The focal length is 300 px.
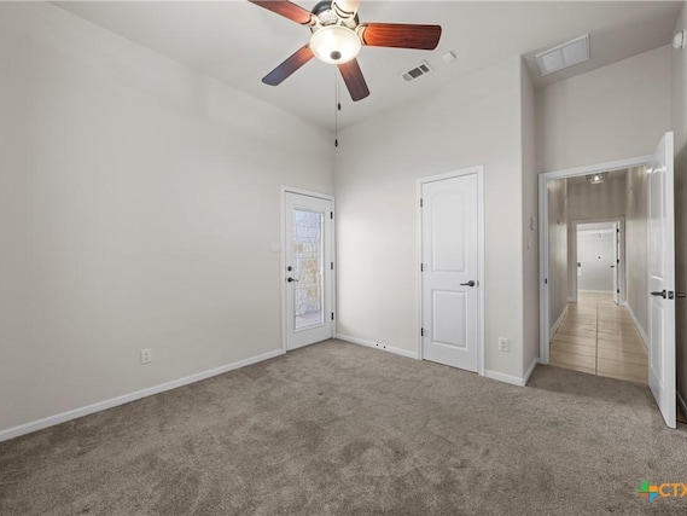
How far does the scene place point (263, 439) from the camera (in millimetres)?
2066

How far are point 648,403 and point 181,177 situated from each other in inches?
179

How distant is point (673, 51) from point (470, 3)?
6.34ft

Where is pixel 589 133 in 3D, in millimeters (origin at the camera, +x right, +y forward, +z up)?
(2489, 2970, 1256)

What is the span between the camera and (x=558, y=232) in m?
5.60

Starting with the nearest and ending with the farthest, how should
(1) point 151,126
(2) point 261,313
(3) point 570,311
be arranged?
(1) point 151,126, (2) point 261,313, (3) point 570,311

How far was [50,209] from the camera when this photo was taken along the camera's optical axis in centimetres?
231

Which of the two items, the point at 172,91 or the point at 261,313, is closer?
the point at 172,91

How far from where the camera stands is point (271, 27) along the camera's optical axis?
2.48m

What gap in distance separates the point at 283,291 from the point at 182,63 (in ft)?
8.50

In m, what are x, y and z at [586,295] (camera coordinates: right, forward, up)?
(7.42, 8.99, -1.14)

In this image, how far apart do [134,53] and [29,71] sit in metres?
0.78

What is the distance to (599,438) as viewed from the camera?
1947 millimetres

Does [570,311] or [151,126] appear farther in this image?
[570,311]

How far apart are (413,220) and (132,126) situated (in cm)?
292

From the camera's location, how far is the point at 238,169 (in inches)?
136

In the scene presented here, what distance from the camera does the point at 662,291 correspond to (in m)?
2.10

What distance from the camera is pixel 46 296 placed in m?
2.29

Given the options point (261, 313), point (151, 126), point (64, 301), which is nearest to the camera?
point (64, 301)

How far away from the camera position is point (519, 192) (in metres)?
2.80

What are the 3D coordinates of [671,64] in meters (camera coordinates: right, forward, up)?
(2.87, 2.54, 1.68)

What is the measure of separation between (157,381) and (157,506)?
152 centimetres
